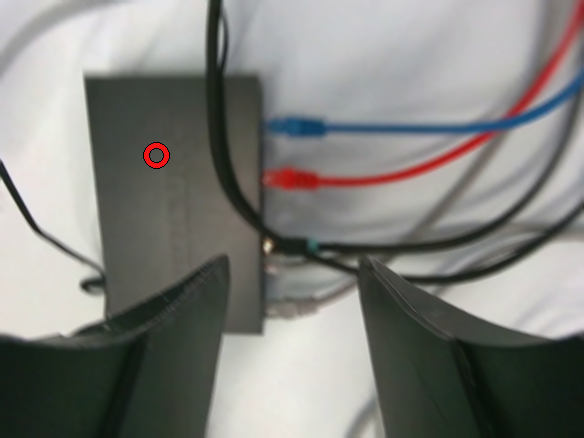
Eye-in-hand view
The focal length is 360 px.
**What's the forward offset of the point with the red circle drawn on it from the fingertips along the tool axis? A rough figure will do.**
Around 78 mm.

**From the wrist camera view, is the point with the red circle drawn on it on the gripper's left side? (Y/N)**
Y.

